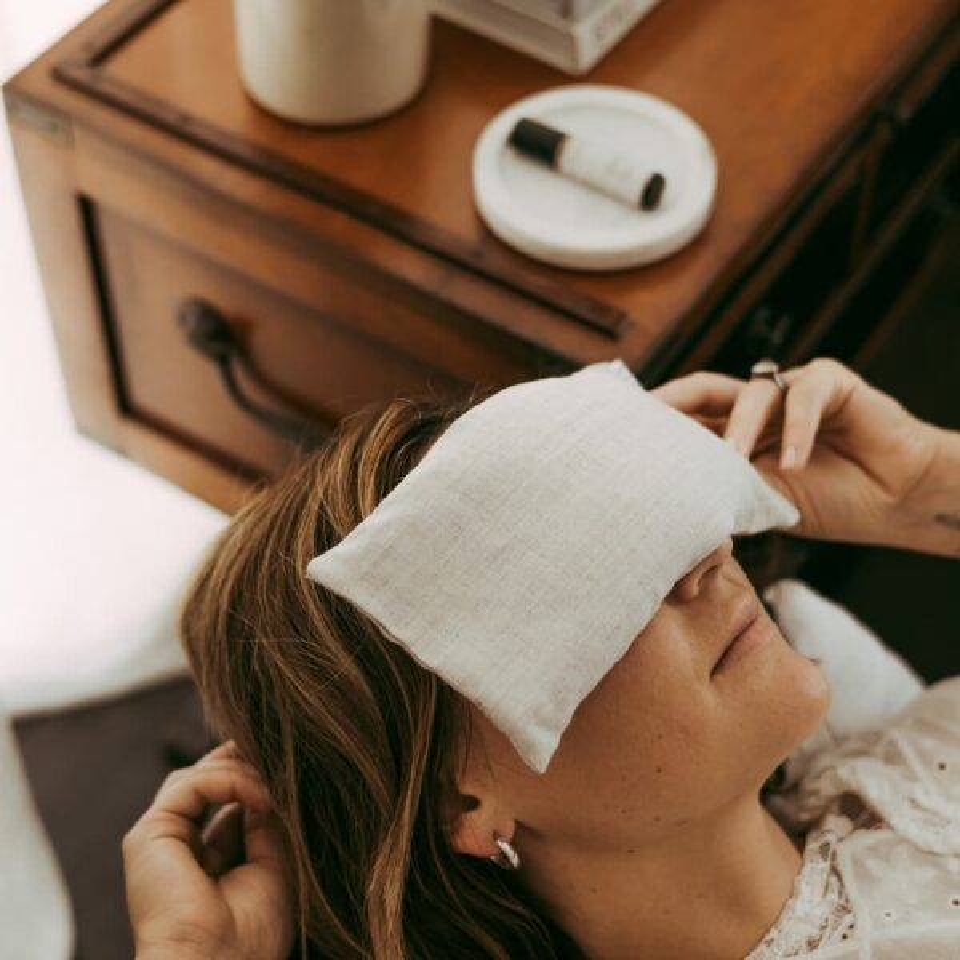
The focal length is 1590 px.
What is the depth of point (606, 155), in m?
1.013
